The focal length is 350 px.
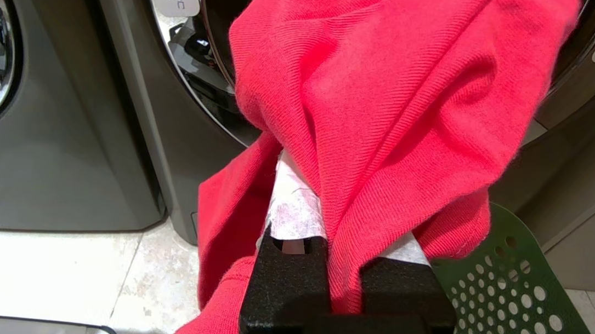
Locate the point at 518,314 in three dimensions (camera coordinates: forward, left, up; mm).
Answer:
(446, -280, -187)

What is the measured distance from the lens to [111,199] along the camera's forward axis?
68.8 cm

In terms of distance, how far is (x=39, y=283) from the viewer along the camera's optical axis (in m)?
0.701

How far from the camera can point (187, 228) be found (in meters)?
0.733

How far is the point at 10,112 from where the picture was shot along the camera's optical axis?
51.8cm

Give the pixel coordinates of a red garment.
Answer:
[383, 96]

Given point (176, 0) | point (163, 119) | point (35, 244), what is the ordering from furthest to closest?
point (35, 244) > point (163, 119) > point (176, 0)

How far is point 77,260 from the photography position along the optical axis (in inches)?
29.22

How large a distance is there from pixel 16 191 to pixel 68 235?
16.0 centimetres

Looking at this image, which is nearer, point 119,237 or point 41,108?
point 41,108

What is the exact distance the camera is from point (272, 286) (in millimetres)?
77

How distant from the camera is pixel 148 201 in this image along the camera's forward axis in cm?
70.9

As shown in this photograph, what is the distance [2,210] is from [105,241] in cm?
20.2

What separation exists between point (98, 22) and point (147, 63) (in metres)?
0.084

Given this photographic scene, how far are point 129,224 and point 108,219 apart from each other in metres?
0.042

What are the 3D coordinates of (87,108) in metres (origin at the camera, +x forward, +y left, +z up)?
(0.520, 0.316, 0.089)

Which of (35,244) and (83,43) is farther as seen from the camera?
(35,244)

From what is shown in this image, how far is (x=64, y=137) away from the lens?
561mm
